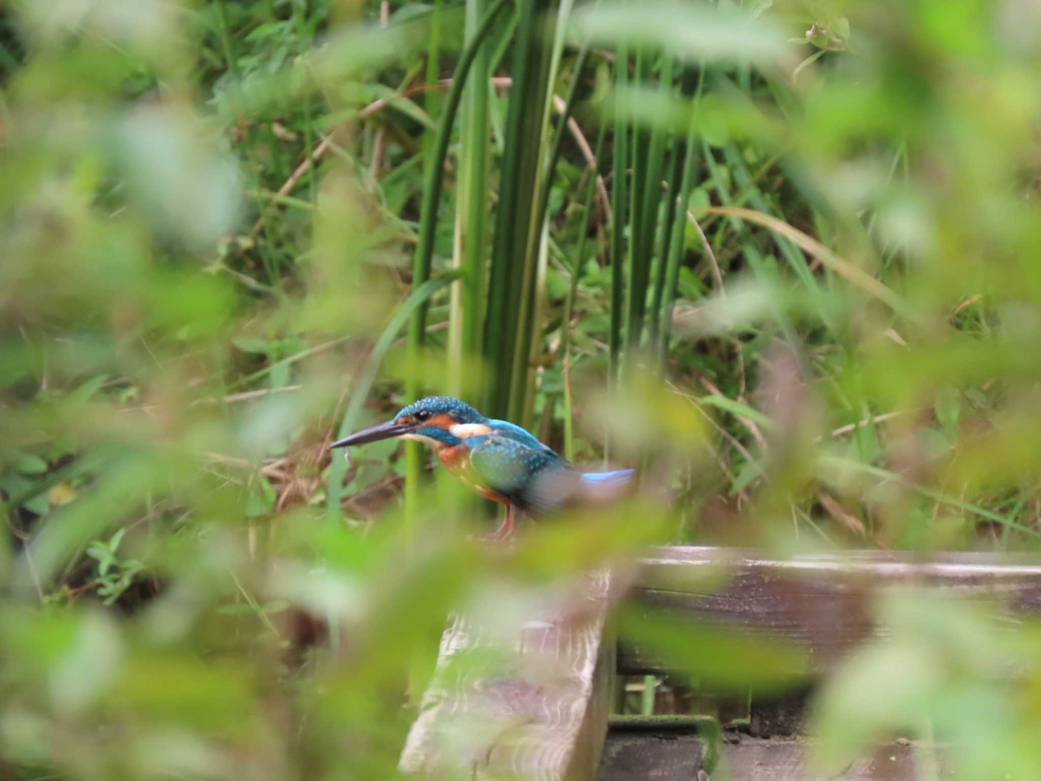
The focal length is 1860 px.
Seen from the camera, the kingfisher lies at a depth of 39.2 inches.
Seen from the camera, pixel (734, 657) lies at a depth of 20.5 inches.
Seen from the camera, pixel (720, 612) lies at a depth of 40.7 inches.
